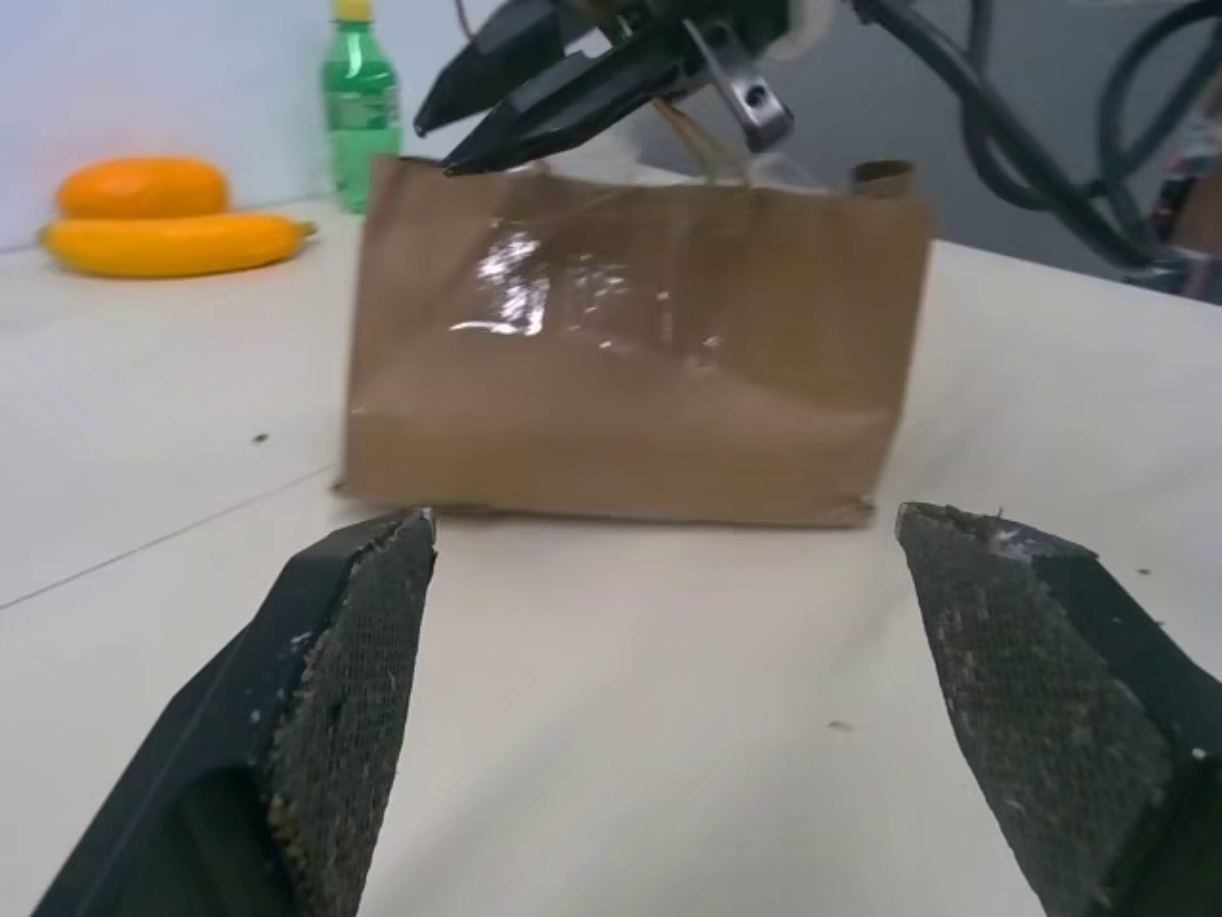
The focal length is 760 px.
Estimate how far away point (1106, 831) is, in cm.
6.3
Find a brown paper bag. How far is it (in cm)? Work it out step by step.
Position in the image: (684, 352)
Edge pixels: (356, 328), (906, 371)
Span in the image = √((906 - 356)² + (371 - 328)²) = 552 px
Real span ≈ 19.6 cm
Depth = focal length · real span / span in the image = 760 · 19.6 / 552 = 27.0 cm
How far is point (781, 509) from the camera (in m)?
0.288
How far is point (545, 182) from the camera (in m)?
0.259
